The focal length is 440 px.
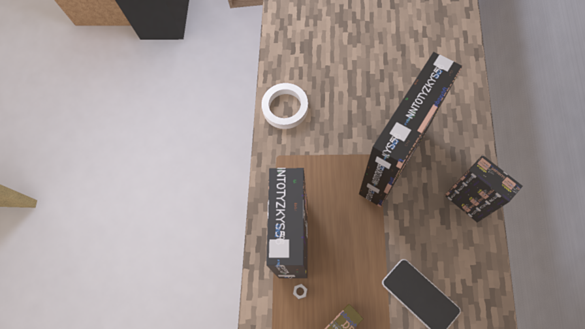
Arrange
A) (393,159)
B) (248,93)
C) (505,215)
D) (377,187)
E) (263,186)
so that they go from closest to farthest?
(393,159)
(377,187)
(263,186)
(505,215)
(248,93)

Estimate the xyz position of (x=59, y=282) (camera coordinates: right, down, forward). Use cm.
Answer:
(-85.6, 43.2, 162.2)

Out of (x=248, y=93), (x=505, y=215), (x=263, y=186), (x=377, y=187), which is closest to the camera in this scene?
(x=377, y=187)

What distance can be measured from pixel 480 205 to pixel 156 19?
1.496m

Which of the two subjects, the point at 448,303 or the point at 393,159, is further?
the point at 448,303

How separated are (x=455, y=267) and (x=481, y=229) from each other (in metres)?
0.100

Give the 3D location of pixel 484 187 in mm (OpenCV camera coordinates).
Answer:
(347, 42, 797)

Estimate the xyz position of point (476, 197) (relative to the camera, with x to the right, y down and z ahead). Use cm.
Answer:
(35.3, 6.3, 84.9)

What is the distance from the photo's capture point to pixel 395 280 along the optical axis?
0.893 metres

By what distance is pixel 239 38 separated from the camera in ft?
6.341

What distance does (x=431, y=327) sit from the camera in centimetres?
85.9

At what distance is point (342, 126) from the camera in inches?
40.25

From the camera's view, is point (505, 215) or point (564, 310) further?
point (505, 215)

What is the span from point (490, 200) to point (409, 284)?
230 millimetres

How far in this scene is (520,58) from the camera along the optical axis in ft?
4.297

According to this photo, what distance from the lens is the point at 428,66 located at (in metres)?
0.744

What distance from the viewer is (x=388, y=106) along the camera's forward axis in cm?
103.3

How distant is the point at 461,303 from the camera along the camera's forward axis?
87.8 centimetres

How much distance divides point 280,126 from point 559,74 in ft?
2.298

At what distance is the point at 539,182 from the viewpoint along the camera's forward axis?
3.861 ft

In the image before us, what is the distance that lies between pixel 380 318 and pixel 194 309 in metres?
0.883

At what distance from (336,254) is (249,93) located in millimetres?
1067

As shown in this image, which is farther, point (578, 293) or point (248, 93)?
point (248, 93)
